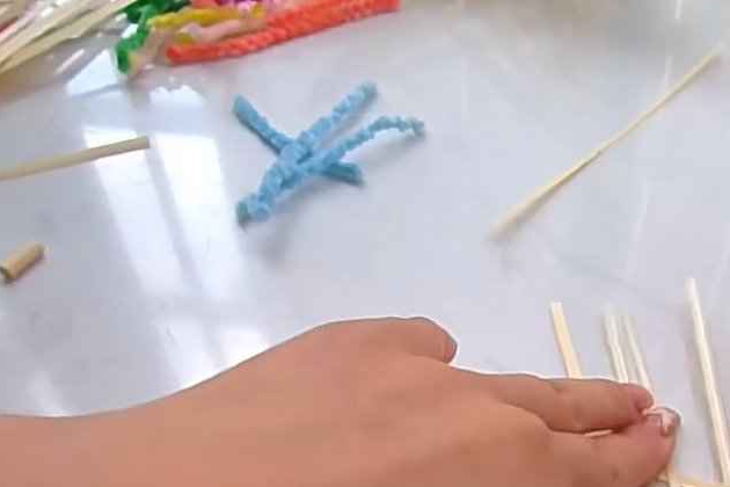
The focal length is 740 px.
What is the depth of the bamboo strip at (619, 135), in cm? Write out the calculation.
Edge pixels: (490, 234), (720, 50)
Actual size ≈ 12.4 cm
Apparent size = √((720 − 490)² + (234 − 50)²) = 295 px
Distance = focal length × actual size / apparent size = 740 × 12.4 / 295 = 31.1 cm
